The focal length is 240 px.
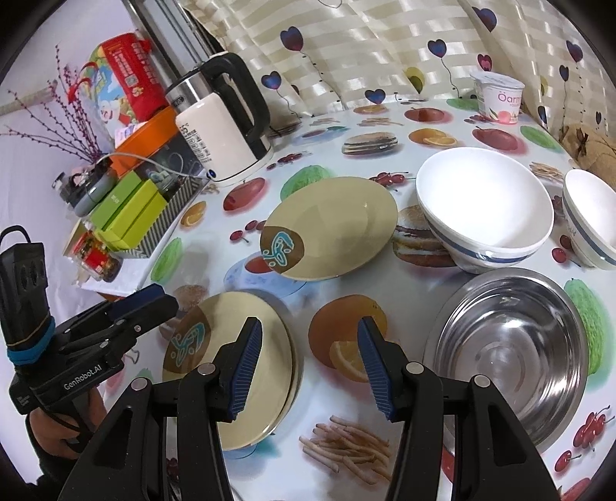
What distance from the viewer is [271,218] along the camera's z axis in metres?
0.282

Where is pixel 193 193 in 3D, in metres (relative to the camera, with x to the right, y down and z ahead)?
(-0.277, -0.166, 0.510)

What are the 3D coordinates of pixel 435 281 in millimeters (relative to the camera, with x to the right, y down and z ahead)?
(107, 17, 179)

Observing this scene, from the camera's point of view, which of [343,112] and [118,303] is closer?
[118,303]

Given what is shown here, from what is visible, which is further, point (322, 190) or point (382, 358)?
point (322, 190)

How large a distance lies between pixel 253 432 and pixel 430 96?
0.659 metres

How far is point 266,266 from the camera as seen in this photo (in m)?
0.263

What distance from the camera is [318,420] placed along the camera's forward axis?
14.9cm

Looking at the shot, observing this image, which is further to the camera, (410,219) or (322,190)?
(322,190)

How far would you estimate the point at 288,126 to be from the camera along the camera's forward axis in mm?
536

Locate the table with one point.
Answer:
(385, 301)

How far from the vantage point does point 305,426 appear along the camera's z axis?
14.9 centimetres

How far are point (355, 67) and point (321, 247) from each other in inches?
17.09

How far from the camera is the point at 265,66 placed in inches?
15.18

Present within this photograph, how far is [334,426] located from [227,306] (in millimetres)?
148

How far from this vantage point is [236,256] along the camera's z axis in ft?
0.963

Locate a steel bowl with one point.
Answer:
(516, 347)

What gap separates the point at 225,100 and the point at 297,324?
0.380 meters

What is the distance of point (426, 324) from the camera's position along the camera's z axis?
0.162 m
